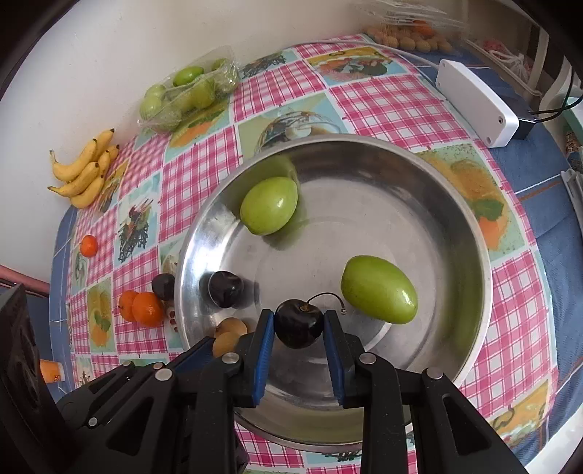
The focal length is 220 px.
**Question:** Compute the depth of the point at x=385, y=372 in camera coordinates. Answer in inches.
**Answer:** about 3 in

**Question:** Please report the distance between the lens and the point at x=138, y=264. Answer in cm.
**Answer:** about 23 cm

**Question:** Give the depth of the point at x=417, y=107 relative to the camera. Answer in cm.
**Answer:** about 18 cm

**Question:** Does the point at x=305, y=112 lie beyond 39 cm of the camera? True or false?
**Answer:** false

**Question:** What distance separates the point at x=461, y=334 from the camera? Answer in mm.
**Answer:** about 110 mm

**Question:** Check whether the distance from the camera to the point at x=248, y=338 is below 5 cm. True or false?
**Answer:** false

